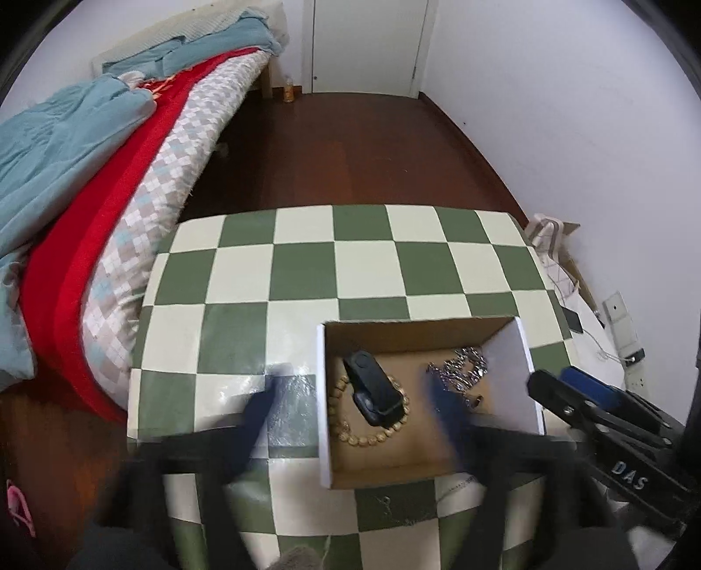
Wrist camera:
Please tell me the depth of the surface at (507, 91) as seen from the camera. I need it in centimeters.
83.0 centimeters
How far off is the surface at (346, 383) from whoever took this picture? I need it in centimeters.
24.2 centimeters
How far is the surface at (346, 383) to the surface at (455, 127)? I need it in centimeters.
175.4 centimeters
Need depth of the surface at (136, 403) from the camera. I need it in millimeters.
203 millimeters
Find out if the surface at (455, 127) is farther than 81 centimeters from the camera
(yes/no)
yes
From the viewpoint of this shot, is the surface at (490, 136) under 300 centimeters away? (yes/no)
yes
